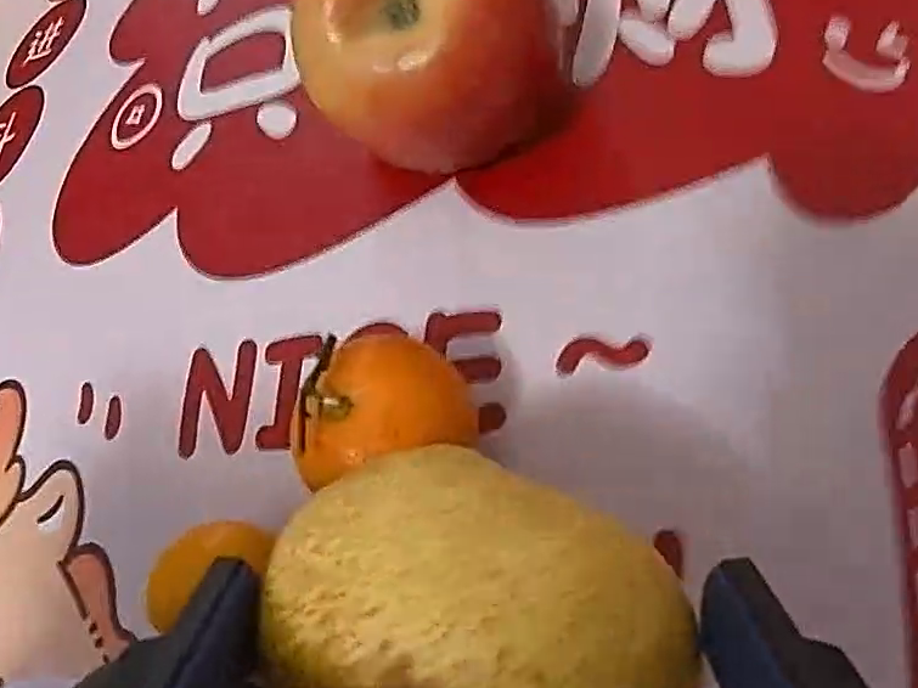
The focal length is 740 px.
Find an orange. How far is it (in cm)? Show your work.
Position in the image: (373, 393)
Edges: (292, 425), (460, 375)
Apparent size = √((460 - 292)² + (425 - 375)²) = 175 px
True size ≈ 3.6 cm
Distance from the camera = focal length · true size / apparent size = 740 · 3.6 / 175 = 15.2 cm
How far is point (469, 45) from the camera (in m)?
0.156
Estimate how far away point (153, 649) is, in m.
0.084
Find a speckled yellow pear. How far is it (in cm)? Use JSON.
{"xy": [476, 646], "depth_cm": 8.6}
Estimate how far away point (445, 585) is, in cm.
9.0
